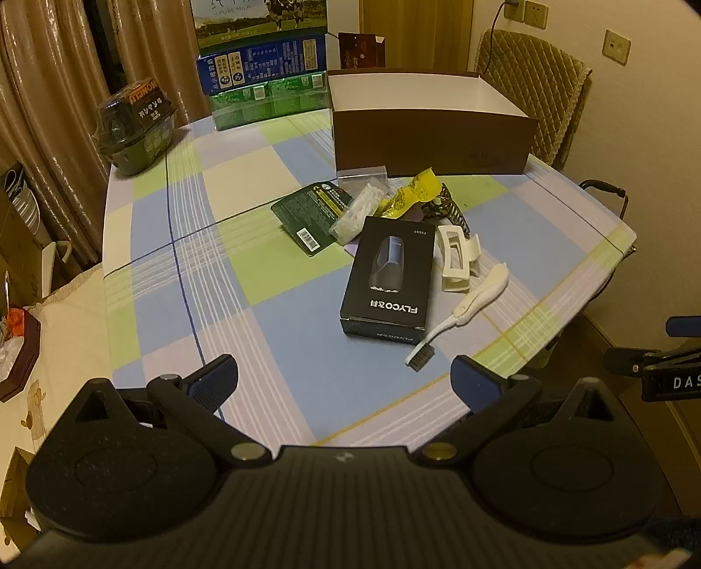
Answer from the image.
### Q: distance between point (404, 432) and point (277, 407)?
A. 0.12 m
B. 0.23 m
A

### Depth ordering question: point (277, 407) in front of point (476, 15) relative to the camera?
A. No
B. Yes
B

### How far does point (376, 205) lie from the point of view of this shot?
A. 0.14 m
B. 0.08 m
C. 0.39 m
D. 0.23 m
C

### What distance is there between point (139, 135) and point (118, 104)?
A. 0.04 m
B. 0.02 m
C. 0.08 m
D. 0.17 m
C

